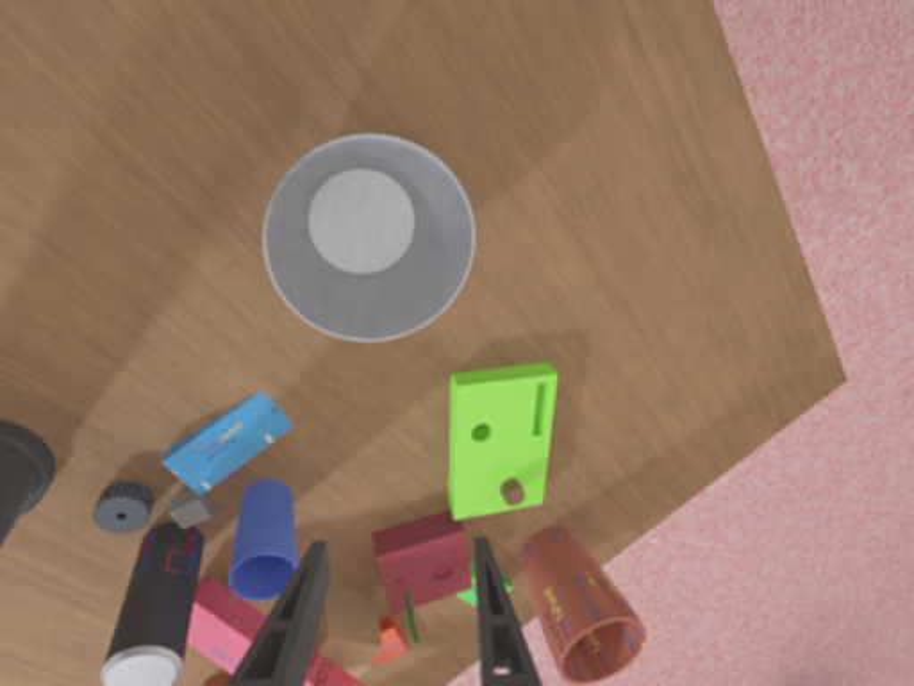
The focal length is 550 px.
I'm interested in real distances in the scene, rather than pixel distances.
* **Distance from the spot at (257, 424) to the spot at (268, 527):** 8.8 cm
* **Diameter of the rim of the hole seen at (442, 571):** 2.3 cm
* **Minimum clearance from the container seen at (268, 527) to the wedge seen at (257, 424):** 2.9 cm
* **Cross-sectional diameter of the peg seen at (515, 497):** 2.3 cm
